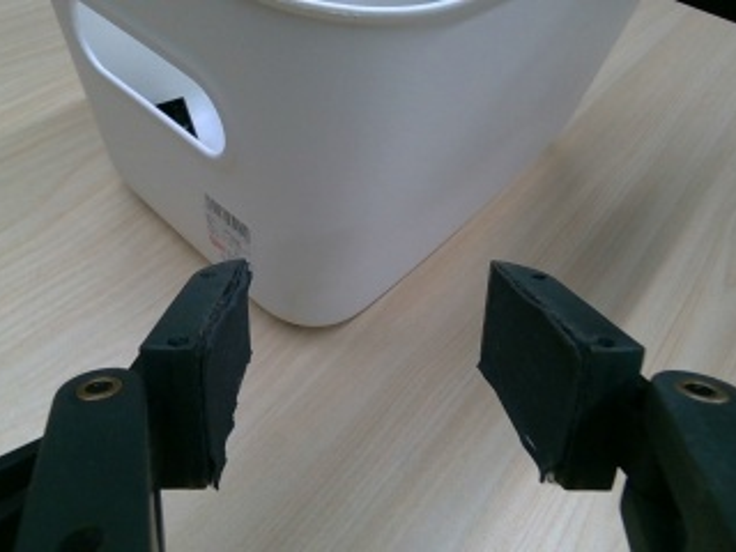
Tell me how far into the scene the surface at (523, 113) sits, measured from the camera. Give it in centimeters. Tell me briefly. That's 21.6 centimeters.
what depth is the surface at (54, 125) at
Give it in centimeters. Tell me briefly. Somewhere near 28.3 centimeters.
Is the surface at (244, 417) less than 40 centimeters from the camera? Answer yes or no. Yes.
